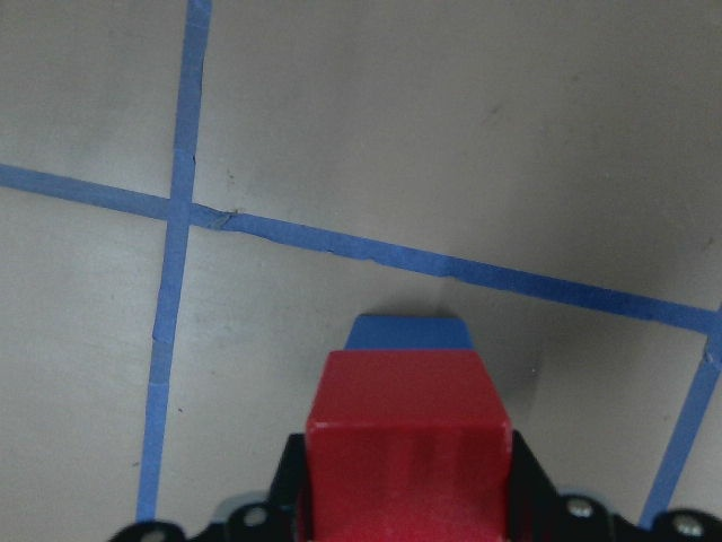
Question: camera to the red block distance pls
(Unit: cm) Leave out the unit.
Answer: 12.7

